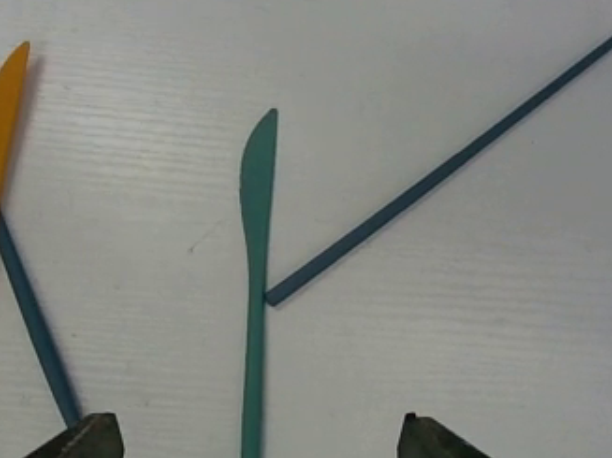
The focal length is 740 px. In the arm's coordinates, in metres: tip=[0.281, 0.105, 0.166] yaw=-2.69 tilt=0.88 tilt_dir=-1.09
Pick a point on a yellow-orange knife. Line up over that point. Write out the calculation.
Yellow-orange knife: at (10, 79)
Spot straight below the gripper: (277, 386)
Offset right in the image ~ -0.114 m
Offset up in the image ~ 0.133 m
Image right, in the arm's axes = (cos(yaw), sin(yaw)) = (cos(-2.69), sin(-2.69)) = (-0.900, -0.436)
Image up, in the arm's axes = (-sin(yaw), cos(yaw)) = (0.436, -0.900)
Move = offset right * image right + offset up * image up = -0.114 * (-0.900, -0.436) + 0.133 * (0.436, -0.900) = (0.161, -0.070) m
Target = tip + move = (0.281, 0.105) + (0.161, -0.070) = (0.442, 0.035) m
Distance to move = sqrt(0.161**2 + (-0.070)**2) = 0.176 m
Lined up before moving (within 0.02 m)? 0.176 >= 0.02, so no
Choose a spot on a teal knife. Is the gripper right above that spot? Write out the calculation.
Teal knife: at (264, 143)
Spot straight below the gripper: (277, 386)
Offset right in the image ~ -0.005 m
Offset up in the image ~ 0.105 m
Image right, in the arm's axes = (cos(yaw), sin(yaw)) = (cos(-2.69), sin(-2.69)) = (-0.900, -0.436)
Image up, in the arm's axes = (-sin(yaw), cos(yaw)) = (0.436, -0.900)
Move = offset right * image right + offset up * image up = -0.005 * (-0.900, -0.436) + 0.105 * (0.436, -0.900) = (0.050, -0.092) m
Target = tip + move = (0.281, 0.105) + (0.050, -0.092) = (0.331, 0.013) m
Distance to move = sqrt(0.050**2 + (-0.092)**2) = 0.105 m
Lined up (within 0.02 m)? 0.105 >= 0.02, so no
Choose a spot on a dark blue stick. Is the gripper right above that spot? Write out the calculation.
Dark blue stick: at (422, 189)
Spot straight below the gripper: (277, 386)
Offset right in the image ~ 0.062 m
Offset up in the image ~ 0.083 m
Image right, in the arm's axes = (cos(yaw), sin(yaw)) = (cos(-2.69), sin(-2.69)) = (-0.900, -0.436)
Image up, in the arm's axes = (-sin(yaw), cos(yaw)) = (0.436, -0.900)
Move = offset right * image right + offset up * image up = 0.062 * (-0.900, -0.436) + 0.083 * (0.436, -0.900) = (-0.020, -0.102) m
Target = tip + move = (0.281, 0.105) + (-0.020, -0.102) = (0.261, 0.003) m
Distance to move = sqrt((-0.020)**2 + (-0.102)**2) = 0.104 m
Lined up (within 0.02 m)? 0.104 >= 0.02, so no
